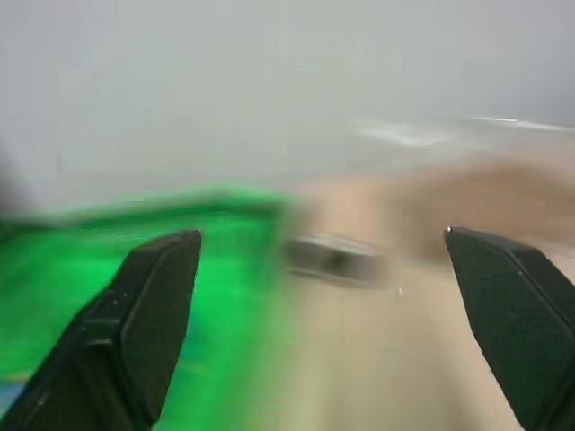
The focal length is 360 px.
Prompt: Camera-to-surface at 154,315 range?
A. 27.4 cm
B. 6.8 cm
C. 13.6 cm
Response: B

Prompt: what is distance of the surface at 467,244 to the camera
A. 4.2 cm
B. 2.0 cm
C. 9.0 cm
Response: C

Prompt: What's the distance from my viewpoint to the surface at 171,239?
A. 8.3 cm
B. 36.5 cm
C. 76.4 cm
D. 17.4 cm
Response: A

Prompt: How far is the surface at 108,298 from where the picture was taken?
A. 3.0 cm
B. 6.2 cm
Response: B

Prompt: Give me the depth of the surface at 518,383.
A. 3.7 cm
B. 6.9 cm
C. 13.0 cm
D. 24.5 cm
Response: B

